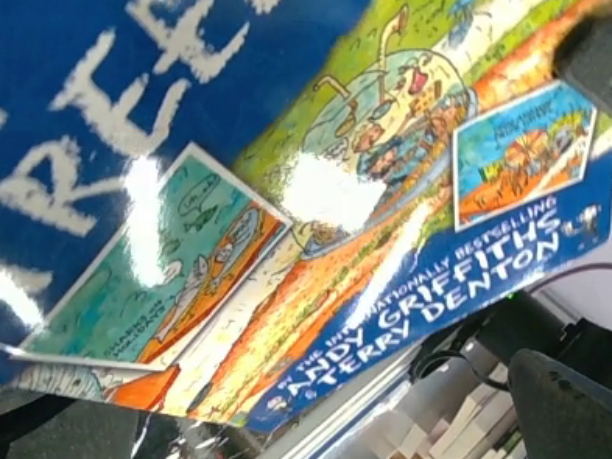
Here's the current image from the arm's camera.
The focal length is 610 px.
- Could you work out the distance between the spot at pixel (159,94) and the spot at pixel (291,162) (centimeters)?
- 2.9 centimeters
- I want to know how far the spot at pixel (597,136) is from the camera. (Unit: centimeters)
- 14.9 centimeters
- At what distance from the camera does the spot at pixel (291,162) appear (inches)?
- 4.2 inches
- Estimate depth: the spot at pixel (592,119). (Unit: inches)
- 5.7 inches
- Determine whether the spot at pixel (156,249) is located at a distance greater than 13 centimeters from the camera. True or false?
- False
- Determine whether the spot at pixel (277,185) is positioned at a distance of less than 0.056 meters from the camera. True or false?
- False
